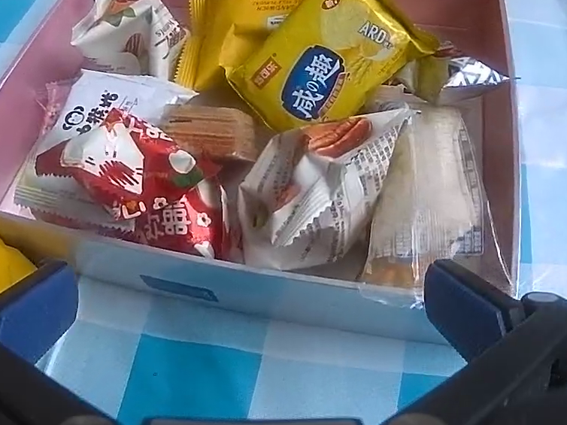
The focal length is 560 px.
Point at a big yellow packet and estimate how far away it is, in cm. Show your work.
Pixel: (344, 40)
Endpoints: (288, 16), (366, 96)
Size in pixels = sqrt((366 - 288)^2 + (96 - 16)^2) = 112 px
Physical size ≈ 5.2 cm
Depth = focal length * physical size / size in pixels = 560 * 5.2 / 112 = 26.0 cm
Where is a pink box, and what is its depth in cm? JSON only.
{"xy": [457, 3], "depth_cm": 30.9}
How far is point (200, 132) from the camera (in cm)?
23.7
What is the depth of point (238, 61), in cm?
28.4
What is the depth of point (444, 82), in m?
0.232
